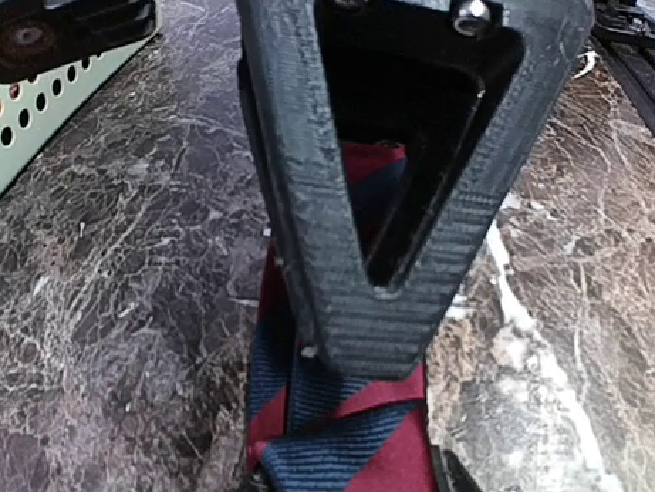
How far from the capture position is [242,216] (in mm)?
176

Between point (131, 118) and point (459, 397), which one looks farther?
point (131, 118)

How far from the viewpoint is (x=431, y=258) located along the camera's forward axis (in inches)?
3.11

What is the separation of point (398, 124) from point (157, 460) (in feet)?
0.342

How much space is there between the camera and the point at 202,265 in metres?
0.160

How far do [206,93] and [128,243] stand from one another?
11.2cm

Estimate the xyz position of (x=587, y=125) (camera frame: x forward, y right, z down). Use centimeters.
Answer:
(21.3, 12.9, -5.8)

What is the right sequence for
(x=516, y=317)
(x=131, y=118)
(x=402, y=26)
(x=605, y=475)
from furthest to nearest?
(x=131, y=118) > (x=516, y=317) > (x=605, y=475) > (x=402, y=26)

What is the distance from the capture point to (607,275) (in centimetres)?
14.8

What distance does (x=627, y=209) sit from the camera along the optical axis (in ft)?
0.557

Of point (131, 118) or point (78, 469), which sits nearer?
point (78, 469)

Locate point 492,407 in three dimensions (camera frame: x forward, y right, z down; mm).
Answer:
(120, 43, 43)

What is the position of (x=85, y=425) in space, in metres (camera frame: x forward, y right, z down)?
(0.120, -0.068, 0.051)

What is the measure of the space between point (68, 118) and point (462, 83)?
227 mm

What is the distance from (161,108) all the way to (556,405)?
0.729 ft

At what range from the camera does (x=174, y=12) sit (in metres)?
0.353

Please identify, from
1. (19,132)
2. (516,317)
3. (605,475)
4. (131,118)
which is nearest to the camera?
(605,475)

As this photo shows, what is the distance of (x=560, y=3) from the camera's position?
0.070m

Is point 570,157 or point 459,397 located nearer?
point 459,397

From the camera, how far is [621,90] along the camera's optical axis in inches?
9.45

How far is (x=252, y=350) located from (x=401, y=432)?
6.1 centimetres

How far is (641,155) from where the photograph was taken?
19.5cm
